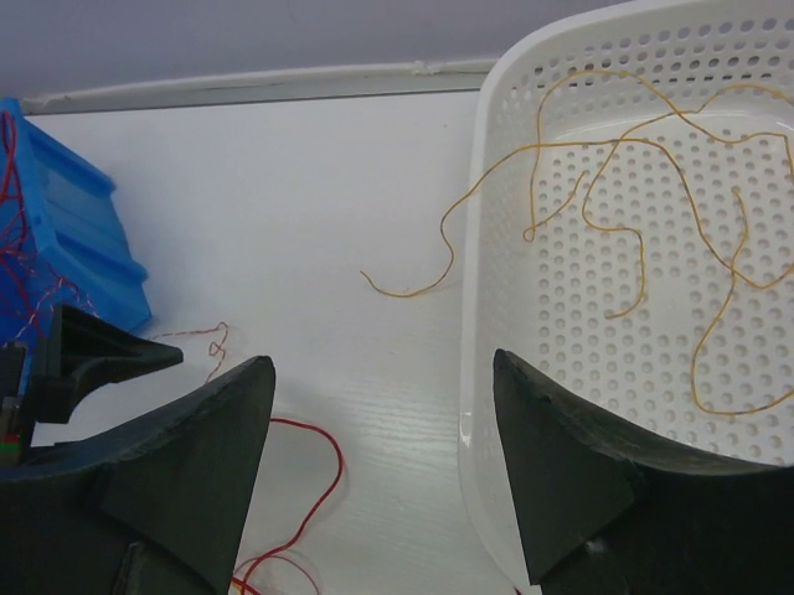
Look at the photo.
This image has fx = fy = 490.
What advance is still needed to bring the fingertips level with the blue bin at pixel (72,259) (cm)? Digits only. 18.5
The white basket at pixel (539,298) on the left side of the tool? No
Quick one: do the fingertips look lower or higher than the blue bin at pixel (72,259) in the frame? Lower
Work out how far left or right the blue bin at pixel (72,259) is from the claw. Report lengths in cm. 24.6 to the left
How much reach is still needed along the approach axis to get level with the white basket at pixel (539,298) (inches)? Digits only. 5.6
